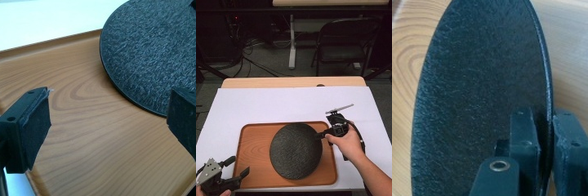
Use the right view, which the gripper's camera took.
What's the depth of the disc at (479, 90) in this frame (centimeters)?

The depth is 17.5 cm.

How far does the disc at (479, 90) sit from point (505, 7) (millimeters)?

Best guess: 57 mm.

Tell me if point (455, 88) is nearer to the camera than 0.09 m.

No.

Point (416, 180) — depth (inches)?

Maybe 8.4 in.

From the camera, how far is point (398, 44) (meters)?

I'd say 0.335 m.

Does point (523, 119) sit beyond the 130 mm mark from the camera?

No.

